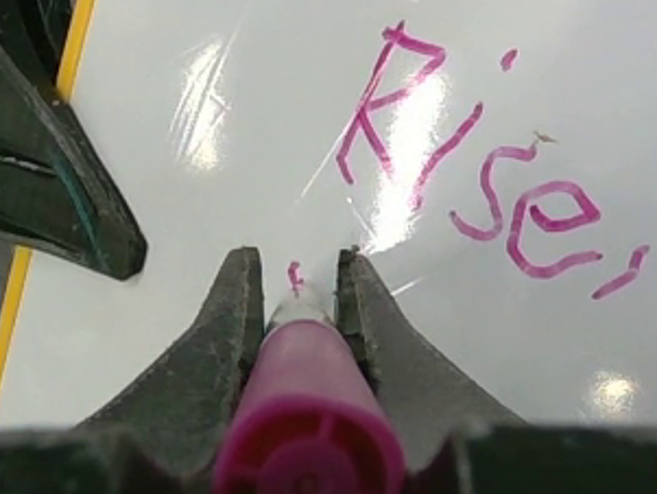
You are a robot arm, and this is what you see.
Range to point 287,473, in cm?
6.7

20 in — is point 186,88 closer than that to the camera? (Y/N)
Y

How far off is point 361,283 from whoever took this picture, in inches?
5.3

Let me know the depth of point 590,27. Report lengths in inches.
7.1

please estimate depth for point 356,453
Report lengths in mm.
66

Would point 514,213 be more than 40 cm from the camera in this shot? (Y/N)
N

